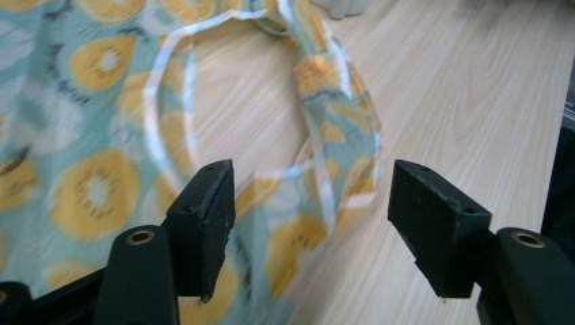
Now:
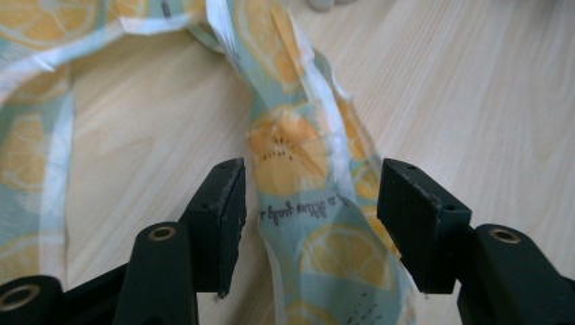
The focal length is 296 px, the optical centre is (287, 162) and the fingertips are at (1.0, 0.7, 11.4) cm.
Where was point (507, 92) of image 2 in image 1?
[454, 69]
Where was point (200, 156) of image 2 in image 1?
[263, 87]
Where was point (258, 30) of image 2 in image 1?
[304, 16]
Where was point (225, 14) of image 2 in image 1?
[288, 7]
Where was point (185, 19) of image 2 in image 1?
[262, 13]
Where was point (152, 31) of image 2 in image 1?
[244, 18]
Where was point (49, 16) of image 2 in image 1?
[191, 9]
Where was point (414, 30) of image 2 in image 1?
[396, 32]
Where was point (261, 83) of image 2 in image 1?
[304, 40]
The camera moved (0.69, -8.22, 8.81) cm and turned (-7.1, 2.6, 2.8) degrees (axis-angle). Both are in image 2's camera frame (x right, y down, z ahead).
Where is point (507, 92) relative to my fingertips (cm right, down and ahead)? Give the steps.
Match in image 1: (454, 69)
Lens distortion: small
With the camera's turn undone = (454, 69) rotated by (7.1, -2.6, -2.8) degrees = (439, 22)
Disparity in y = 22 - 92 = -70 px
Pixels from centre = 22 - 162 = -140 px
Depth = (focal length * move down - pixels from centre * move ahead) / disparity = (296 * (-8.22) - (-140) * 8.81) / (-70) = (-2433.12 - (-1233.4)) / (-70) = -1199.72 / (-70) = 17.1 cm
Right of the camera ~ 12.9 cm
Down from the camera ~ -4.1 cm
Offset = (right, down, depth) - fingertips = (12.9, -4.1, 17.1) - (1.0, 0.7, 11.4) = (11.9, -4.8, 5.7) cm
Between the fingers? no
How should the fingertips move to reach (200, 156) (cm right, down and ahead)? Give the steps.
Match in image 1: (263, 87)
Lens distortion: small
With the camera's turn undone = (263, 87) rotated by (7.1, -2.6, -2.8) degrees = (243, 48)
Disparity in y = 48 - 156 = -108 px
Pixels from centre = 48 - 162 = -114 px
Depth = (focal length * move down - pixels from centre * move ahead) / disparity = (296 * (-8.22) - (-114) * 8.81) / (-108) = (-2433.12 - (-1004.34)) / (-108) = -1428.78 / (-108) = 13.2 cm
Right of the camera = (x - centre x) * depth / focal length = (200 - 287) * 13.2 / 296 = -3.9 cm
Down from the camera = (y - centre y) * depth / focal length = (156 - 162) * 13.2 / 296 = -0.3 cm
Offset = (right, down, depth) - fingertips = (-3.9, -0.3, 13.2) - (1.0, 0.7, 11.4) = (-4.9, -1.0, 1.8) cm
Between the fingers? no
